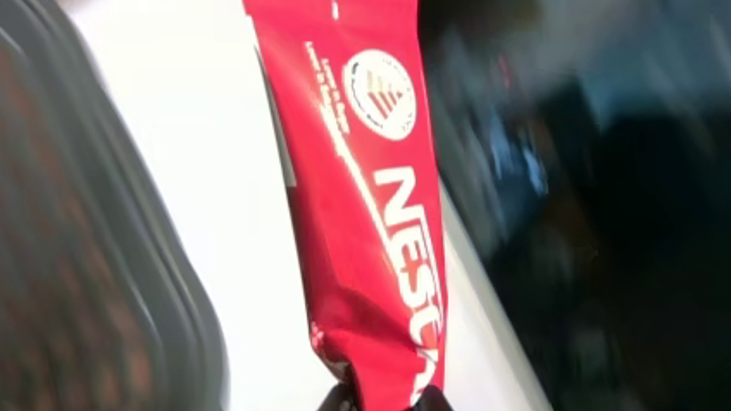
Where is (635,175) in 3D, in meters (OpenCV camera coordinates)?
(0.575, -0.064, 1.171)

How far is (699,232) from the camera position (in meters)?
1.168

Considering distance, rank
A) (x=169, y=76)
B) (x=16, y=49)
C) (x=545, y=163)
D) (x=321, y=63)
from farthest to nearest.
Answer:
(x=545, y=163), (x=169, y=76), (x=16, y=49), (x=321, y=63)

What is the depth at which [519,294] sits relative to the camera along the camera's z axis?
4.169 ft

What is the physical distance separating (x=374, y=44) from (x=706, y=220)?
51.03 inches

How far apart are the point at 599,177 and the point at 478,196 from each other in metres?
0.260

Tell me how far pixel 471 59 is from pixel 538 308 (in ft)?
1.895

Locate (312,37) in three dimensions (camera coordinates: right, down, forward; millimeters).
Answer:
(-8, -24, 82)

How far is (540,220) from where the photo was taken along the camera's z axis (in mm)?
1230

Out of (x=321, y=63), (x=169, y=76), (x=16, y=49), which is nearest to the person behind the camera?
(x=321, y=63)

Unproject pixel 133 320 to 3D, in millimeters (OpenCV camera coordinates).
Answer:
(-177, 88, 433)

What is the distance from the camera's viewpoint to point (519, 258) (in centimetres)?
125.5

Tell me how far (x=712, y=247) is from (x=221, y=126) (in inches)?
42.57

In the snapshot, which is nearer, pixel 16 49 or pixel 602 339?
pixel 16 49

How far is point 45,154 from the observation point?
38.0 centimetres

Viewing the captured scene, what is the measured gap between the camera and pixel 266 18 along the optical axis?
0.080 metres

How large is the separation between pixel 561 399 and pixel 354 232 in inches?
54.53

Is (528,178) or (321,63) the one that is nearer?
(321,63)

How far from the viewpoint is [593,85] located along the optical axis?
115.1cm

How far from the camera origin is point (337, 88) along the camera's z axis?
0.274ft

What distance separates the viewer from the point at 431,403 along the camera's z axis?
82 millimetres

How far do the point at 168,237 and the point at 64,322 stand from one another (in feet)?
0.339

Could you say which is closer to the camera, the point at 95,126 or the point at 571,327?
the point at 95,126
